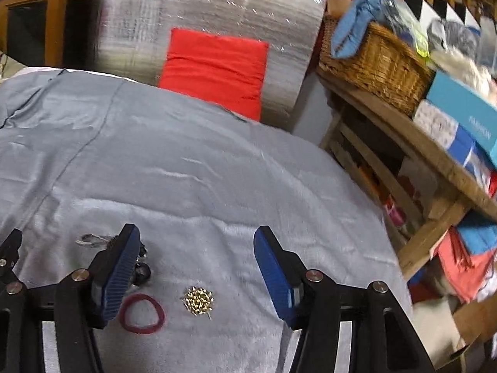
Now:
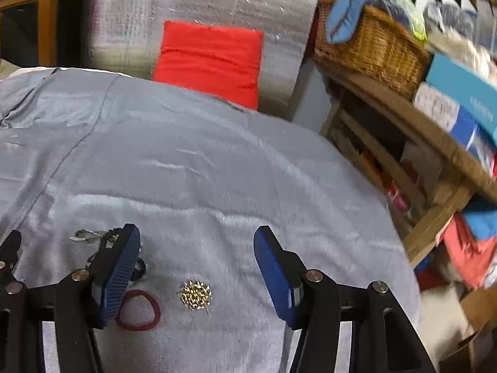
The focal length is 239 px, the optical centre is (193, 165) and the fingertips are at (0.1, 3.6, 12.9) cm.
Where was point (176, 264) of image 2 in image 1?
[180, 270]
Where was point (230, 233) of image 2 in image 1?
[232, 243]
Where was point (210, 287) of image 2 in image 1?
[212, 293]
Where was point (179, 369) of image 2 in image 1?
[180, 370]
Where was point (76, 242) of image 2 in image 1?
[82, 246]
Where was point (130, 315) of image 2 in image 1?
[134, 318]
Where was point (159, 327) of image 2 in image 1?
[163, 330]
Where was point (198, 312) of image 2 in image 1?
[200, 317]
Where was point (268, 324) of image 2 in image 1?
[266, 330]
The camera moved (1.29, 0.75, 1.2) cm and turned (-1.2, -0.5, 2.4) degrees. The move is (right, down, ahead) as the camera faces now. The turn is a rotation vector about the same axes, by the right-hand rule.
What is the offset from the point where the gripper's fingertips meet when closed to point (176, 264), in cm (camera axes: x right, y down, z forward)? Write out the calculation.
Same point in image 1: (180, 270)
Lens distortion: too large to triangulate
Estimated depth ≈ 29.2 cm
Right of the camera ≈ -2.2 cm
Down from the camera ≈ 12.8 cm
From the fingertips = (right, down, depth) − fingertips = (-2.2, 12.8, 29.2) − (0.1, 3.6, 12.9) = (-2.3, 9.2, 16.3) cm
Between the fingers? no
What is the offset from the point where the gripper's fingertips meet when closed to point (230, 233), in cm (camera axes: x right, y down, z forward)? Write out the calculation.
Same point in image 1: (232, 243)
Lens distortion: small
With the camera's turn undone = (232, 243) rotated by (1.2, 0.5, -2.4) degrees = (237, 236)
Parallax in x = 237 − 230 = 7 px, too small to triangulate
Estimated depth ≈ 34.3 cm
Right of the camera ≈ 5.5 cm
Down from the camera ≈ 10.2 cm
From the fingertips = (right, down, depth) − fingertips = (5.5, 10.2, 34.3) − (0.1, 3.6, 12.9) = (5.4, 6.6, 21.4) cm
Between the fingers? no
